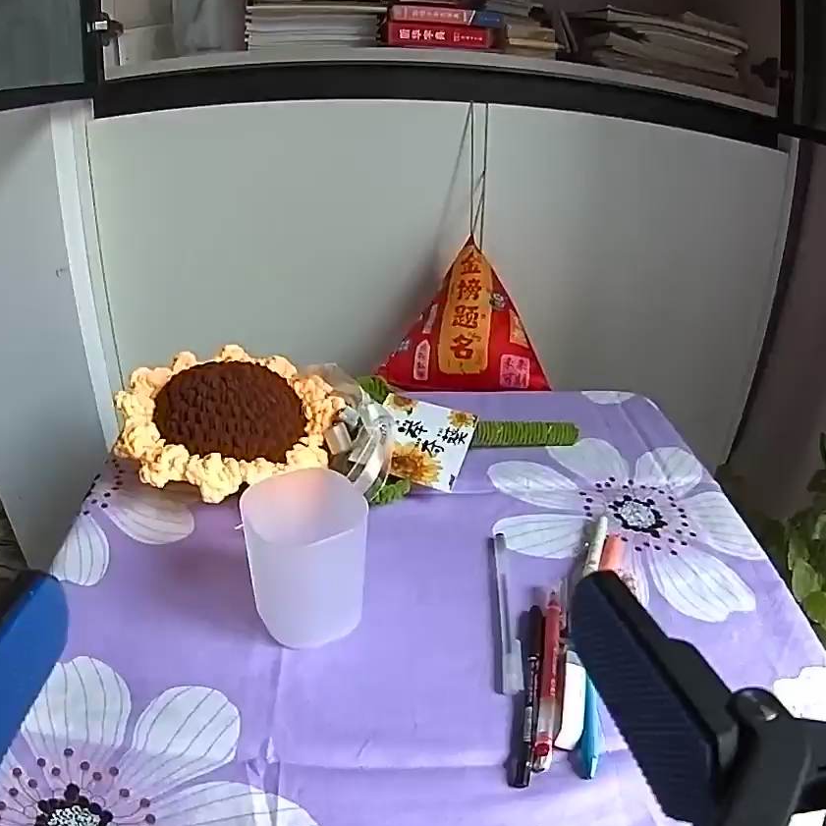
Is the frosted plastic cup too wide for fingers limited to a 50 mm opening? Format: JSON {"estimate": true}
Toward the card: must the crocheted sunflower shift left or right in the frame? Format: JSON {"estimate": "right"}
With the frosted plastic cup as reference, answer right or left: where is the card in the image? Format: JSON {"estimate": "right"}
